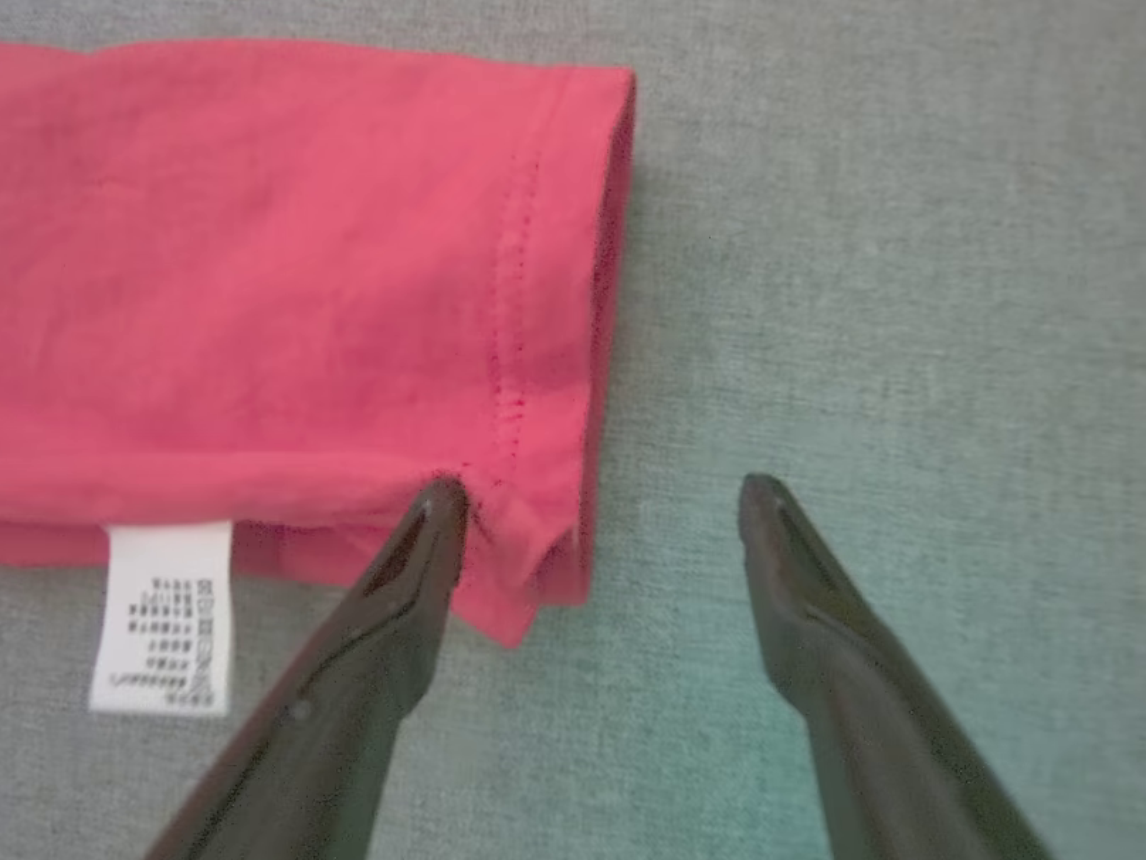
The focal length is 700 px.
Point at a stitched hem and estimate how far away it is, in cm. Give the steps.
Pixel: (533, 301)
Endpoints: (530, 603), (584, 70)
Size in pixels = sqrt((584 - 530)^2 + (603 - 70)^2) = 536 px
Real size: about 9.7 cm
Depth = focal length * real size / size in pixels = 700 * 9.7 / 536 = 12.7 cm
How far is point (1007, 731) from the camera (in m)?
0.128
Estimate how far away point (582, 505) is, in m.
0.124
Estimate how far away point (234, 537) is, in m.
0.131
